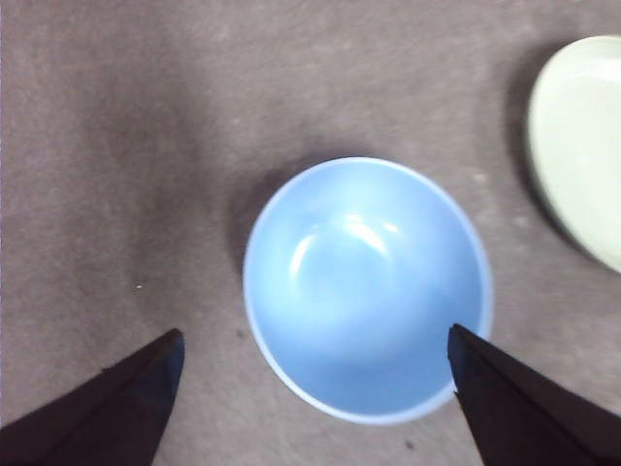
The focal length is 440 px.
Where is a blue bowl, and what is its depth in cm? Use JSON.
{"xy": [365, 262], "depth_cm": 27.9}
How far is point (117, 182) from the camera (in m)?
0.26
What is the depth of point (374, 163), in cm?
24.7
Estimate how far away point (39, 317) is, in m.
0.24
